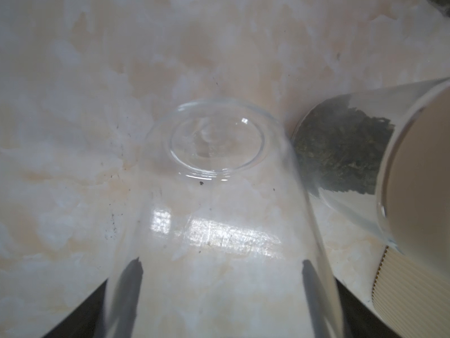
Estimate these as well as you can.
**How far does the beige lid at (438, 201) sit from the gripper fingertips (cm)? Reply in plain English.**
I estimate 8.8cm.

